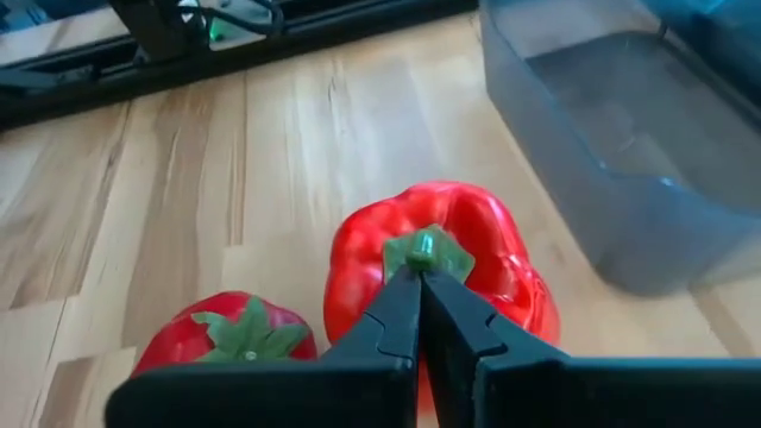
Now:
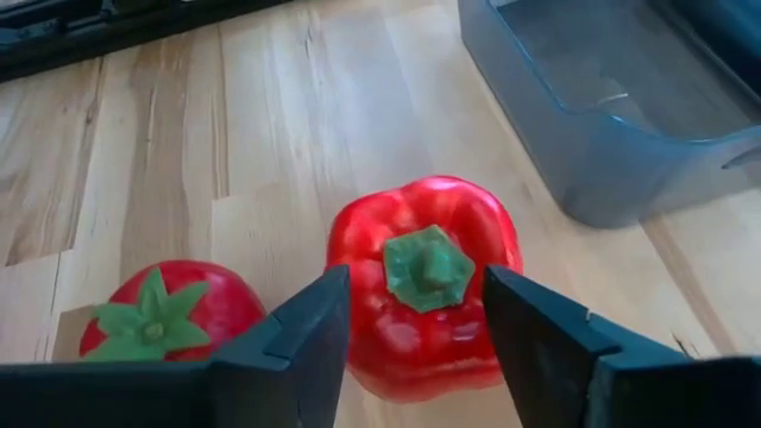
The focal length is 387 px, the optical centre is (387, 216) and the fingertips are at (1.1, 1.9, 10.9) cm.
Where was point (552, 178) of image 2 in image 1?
[587, 241]
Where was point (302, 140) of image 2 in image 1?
[320, 190]
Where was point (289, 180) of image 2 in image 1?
[305, 230]
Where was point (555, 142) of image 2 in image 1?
[592, 202]
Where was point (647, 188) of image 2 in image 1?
[698, 257]
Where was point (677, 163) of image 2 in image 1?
[736, 233]
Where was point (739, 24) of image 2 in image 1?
out of view
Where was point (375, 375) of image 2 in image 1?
out of view
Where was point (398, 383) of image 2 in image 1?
out of view
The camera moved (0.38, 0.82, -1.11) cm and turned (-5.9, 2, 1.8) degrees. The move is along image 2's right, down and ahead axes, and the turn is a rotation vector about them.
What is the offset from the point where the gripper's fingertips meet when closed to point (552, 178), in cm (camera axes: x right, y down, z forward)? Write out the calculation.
In image 1: (587, 241)
Lens distortion: small
With the camera's turn undone = (587, 241) rotated by (5.9, -2, -1.8) degrees = (570, 195)
Disparity in x = 570 − 552 = 18 px
Pixels from centre = 570 − 387 = 183 px
Depth = (focal length × move right − pixels from centre × move ahead) ÷ disparity = (387 × 0.38 − 183 × (-1.11)) ÷ 18 = (147.06 − (-203.13)) ÷ 18 = 350.19 ÷ 18 = 19.5 cm
Right of the camera = (x − centre x) × depth ÷ focal length = (552 − 387) × 19.5 ÷ 387 = 8.3 cm
Down from the camera = (y − centre y) × depth ÷ focal length = (178 − 216) × 19.5 ÷ 387 = -1.9 cm
Offset = (right, down, depth) − fingertips = (8.3, -1.9, 19.5) − (1.1, 1.9, 10.9) = (7.2, -3.8, 8.6) cm
Between the fingers? no
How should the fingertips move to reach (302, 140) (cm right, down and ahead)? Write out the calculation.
In image 1: (320, 190)
Lens distortion: small, but the parallax is too slight for a reliable depth
Depth by eye ≈ 24.3 cm
Right of the camera = (x − centre x) × depth ÷ focal length = (302 − 387) × 24.3 ÷ 387 = -5.3 cm
Down from the camera = (y − centre y) × depth ÷ focal length = (140 − 216) × 24.3 ÷ 387 = -4.8 cm
Offset = (right, down, depth) − fingertips = (-5.3, -4.8, 24.3) − (1.1, 1.9, 10.9) = (-6.4, -6.7, 13.4) cm
Between the fingers? no
